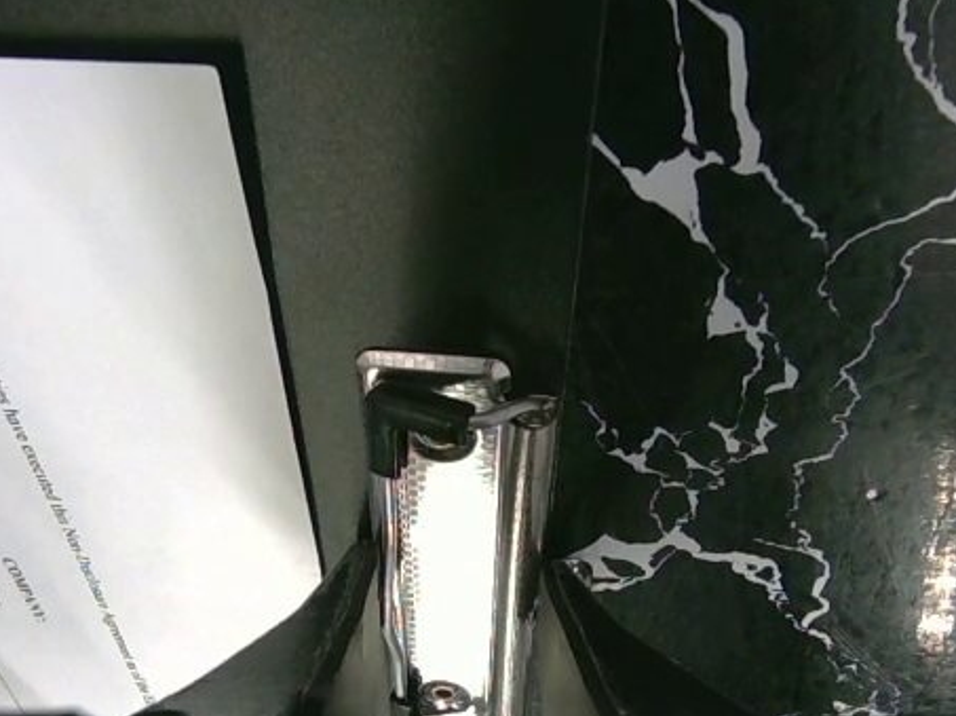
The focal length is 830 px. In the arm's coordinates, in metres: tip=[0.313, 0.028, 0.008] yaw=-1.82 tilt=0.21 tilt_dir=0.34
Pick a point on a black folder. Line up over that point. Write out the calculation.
Black folder: pixel (423, 186)
Spot straight below the gripper: (463, 577)
Offset right in the image ≈ -0.004 m
Offset up in the image ≈ 0.072 m
Image right, in the arm's axes = (cos(yaw), sin(yaw)) = (cos(-1.82), sin(-1.82)) = (-0.247, -0.969)
Image up, in the arm's axes = (-sin(yaw), cos(yaw)) = (0.969, -0.247)
Move = offset right × image right + offset up × image up = -0.004 × (-0.247, -0.969) + 0.072 × (0.969, -0.247) = (0.071, -0.014) m
New position = tip + move = (0.313, 0.028) + (0.071, -0.014) = (0.384, 0.014) m
Length of the move = √(0.071² + (-0.014)²) = 0.072 m
Lined up before moving (within 0.02 m)? 0.072 ≥ 0.02, so no
